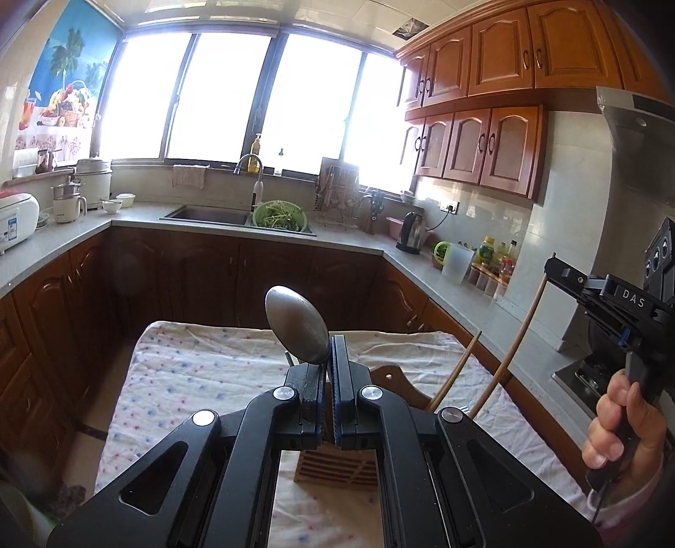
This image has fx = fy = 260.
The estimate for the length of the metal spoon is 37 millimetres.
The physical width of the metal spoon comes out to 19 millimetres.
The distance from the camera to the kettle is 1375 millimetres.
